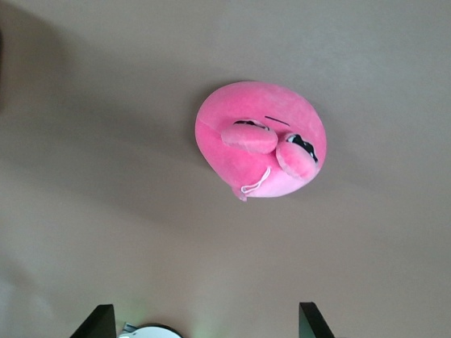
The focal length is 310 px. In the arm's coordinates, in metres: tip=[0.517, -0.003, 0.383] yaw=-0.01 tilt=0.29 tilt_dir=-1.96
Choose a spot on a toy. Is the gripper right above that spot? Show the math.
Toy: at (260, 136)
Where the gripper would land: (238, 168)
Error right in the image ~ 0.026 m
Error up in the image ~ 0.050 m
Image right, in the arm's axes = (cos(yaw), sin(yaw)) = (cos(-0.01), sin(-0.01)) = (1.000, -0.010)
Image up, in the arm's axes = (-sin(yaw), cos(yaw)) = (0.010, 1.000)
Move = error right * image right + error up * image up = 0.026 * (1.000, -0.010) + 0.050 * (0.010, 1.000) = (0.026, 0.050) m
Goal = tip + move = (0.517, -0.003) + (0.026, 0.050) = (0.543, 0.047) m
Length of the move = sqrt(0.026**2 + 0.050**2) = 0.056 m
Lined up (within 0.02 m)? 0.056 >= 0.02, so no
